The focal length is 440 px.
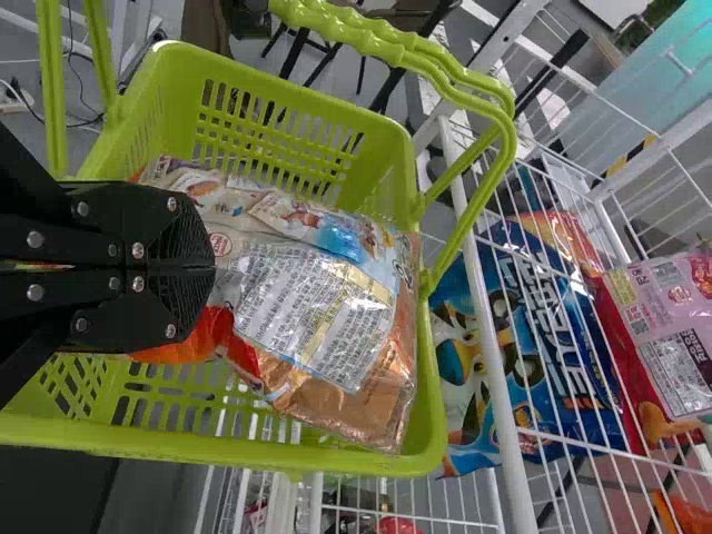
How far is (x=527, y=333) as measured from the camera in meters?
0.447

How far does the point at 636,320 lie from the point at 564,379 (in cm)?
9.5

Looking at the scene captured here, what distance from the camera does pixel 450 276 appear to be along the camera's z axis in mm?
554

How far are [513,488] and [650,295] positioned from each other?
0.690 ft

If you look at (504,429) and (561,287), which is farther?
(561,287)

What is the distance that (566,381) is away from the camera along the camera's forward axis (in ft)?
1.345

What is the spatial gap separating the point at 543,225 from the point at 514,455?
1.061ft

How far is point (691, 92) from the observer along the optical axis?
5.568 feet

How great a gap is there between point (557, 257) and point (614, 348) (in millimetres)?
133

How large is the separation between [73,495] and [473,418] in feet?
1.985

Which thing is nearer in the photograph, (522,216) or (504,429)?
(504,429)

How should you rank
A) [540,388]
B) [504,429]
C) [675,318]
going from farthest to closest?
1. [540,388]
2. [675,318]
3. [504,429]

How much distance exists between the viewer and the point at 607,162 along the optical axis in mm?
2009

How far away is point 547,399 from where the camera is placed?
0.410 metres

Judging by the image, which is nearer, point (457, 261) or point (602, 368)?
point (602, 368)

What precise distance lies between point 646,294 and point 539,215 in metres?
0.186

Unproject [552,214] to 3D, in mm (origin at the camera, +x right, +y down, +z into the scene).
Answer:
(228, -60, 521)

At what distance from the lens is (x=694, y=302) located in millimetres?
329

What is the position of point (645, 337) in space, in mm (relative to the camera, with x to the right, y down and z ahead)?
(222, 57, 339)

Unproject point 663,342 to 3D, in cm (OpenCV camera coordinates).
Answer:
(23.0, 5.9, 33.1)

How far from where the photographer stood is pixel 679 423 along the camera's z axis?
313 millimetres

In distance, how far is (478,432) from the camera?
442 millimetres

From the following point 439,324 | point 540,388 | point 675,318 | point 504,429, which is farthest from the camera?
point 439,324
